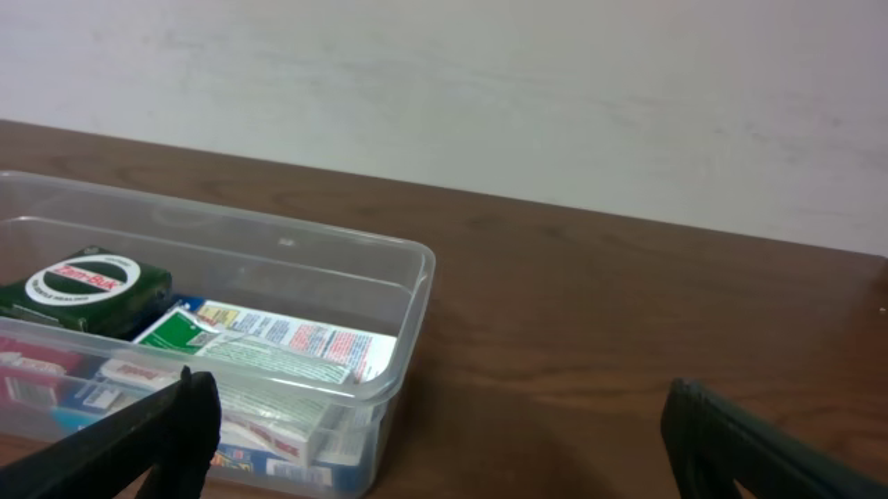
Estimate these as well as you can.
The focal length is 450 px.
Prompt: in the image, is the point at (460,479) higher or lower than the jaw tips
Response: Lower

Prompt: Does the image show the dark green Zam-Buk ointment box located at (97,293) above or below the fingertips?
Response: Above

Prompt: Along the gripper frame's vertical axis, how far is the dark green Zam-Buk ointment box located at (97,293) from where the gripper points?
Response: Down: 6.4 centimeters

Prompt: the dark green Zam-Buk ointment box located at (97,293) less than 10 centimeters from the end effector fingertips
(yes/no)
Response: No

